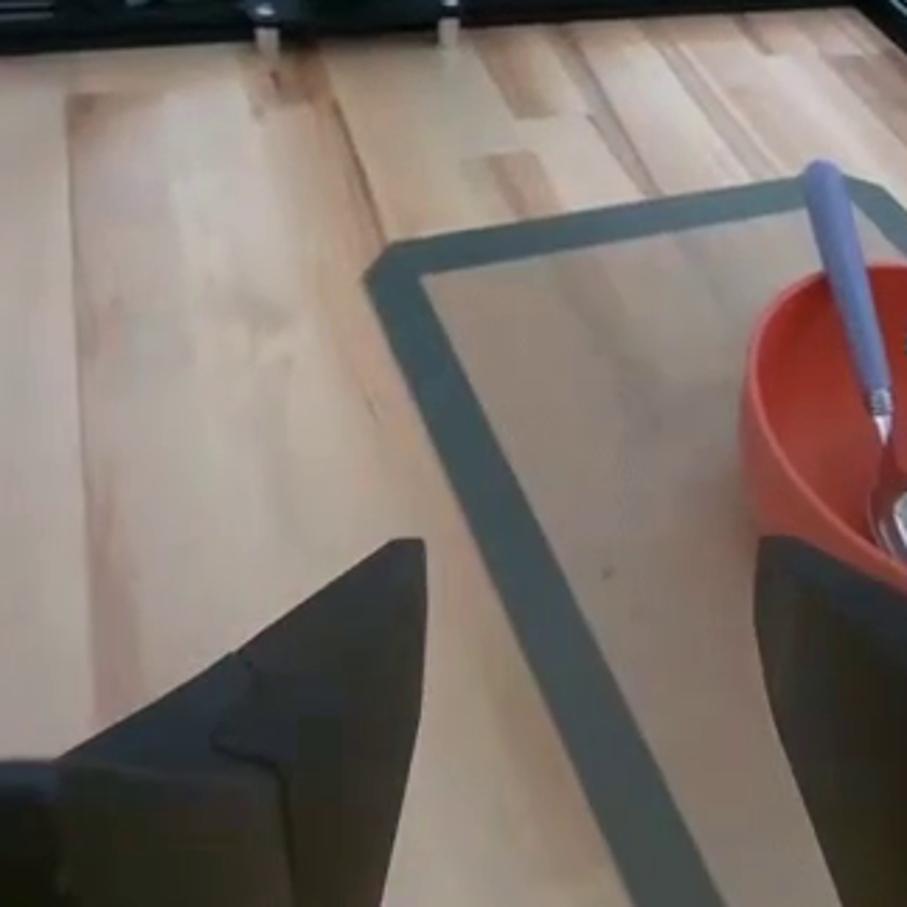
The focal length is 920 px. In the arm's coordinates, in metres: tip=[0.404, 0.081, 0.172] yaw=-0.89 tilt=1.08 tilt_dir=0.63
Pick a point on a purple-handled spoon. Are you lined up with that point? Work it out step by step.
Purple-handled spoon: pixel (860, 372)
Going straight down, the gripper lands: below the picture
Gap right in the picture ≈ 0.127 m
Gap up in the picture ≈ 0.173 m
Picture right, in the arm's axes = (cos(yaw), sin(yaw)) = (cos(-0.89), sin(-0.89)) = (0.629, -0.777)
Picture up, in the arm's axes = (-sin(yaw), cos(yaw)) = (0.777, 0.629)
Move = gap right × picture right + gap up × picture up = 0.127 × (0.629, -0.777) + 0.173 × (0.777, 0.629) = (0.214, 0.010) m
New position = tip + move = (0.404, 0.081) + (0.214, 0.010) = (0.618, 0.091) m
Distance to move = √(0.214² + 0.010²) = 0.214 m
Lined up (within 0.02 m)? 0.214 ≥ 0.02, so no
